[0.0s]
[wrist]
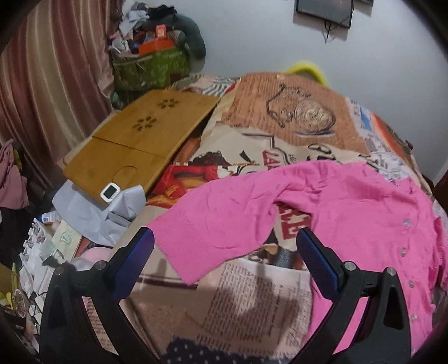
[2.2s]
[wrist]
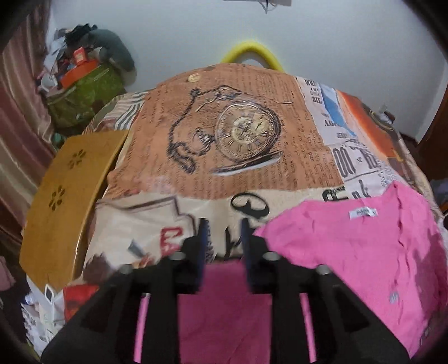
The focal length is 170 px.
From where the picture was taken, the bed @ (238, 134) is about 32.1 cm away.
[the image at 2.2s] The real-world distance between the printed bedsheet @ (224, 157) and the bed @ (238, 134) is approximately 5.3 cm.
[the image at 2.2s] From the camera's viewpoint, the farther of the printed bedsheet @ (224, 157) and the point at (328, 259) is the printed bedsheet @ (224, 157).
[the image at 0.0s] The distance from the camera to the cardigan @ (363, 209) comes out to 19.6 cm.
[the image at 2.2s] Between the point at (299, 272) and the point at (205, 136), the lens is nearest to the point at (299, 272).
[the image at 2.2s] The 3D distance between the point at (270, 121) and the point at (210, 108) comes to 12.9 cm.
